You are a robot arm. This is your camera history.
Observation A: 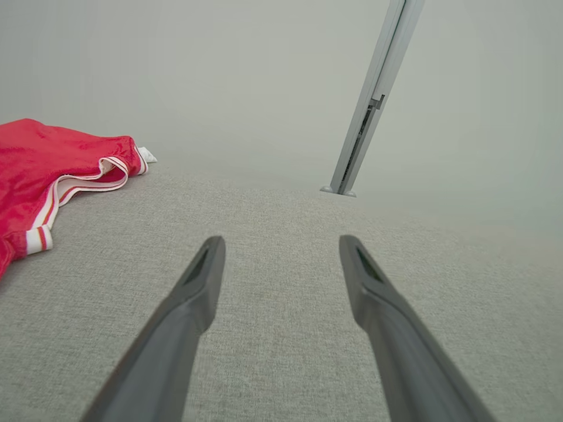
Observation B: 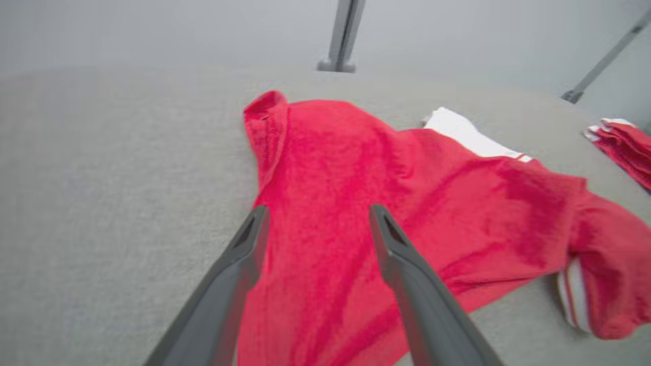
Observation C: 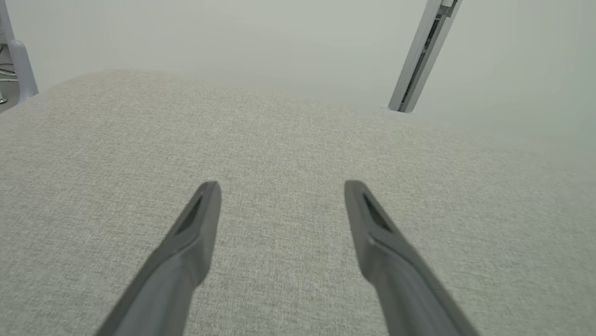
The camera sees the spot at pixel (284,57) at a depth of 73.2 cm.
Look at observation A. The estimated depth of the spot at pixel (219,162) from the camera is 76.8 cm.
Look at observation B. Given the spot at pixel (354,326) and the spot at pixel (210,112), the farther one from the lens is the spot at pixel (210,112).
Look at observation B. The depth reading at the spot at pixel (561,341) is 19.0 cm.
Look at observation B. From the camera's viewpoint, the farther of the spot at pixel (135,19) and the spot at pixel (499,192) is the spot at pixel (135,19).
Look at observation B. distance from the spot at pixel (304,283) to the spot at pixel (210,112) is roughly 21.8 cm
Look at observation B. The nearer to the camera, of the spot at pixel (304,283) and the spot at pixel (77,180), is the spot at pixel (304,283).
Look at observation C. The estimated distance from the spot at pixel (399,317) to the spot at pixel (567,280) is 24.7 cm.
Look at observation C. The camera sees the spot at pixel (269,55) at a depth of 73.1 cm.
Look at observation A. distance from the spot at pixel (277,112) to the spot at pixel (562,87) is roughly 72.4 cm
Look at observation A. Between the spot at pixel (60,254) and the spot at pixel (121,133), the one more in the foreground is the spot at pixel (60,254).
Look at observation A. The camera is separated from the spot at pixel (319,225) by 35.7 cm.
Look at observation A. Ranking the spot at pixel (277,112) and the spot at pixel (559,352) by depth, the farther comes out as the spot at pixel (277,112).
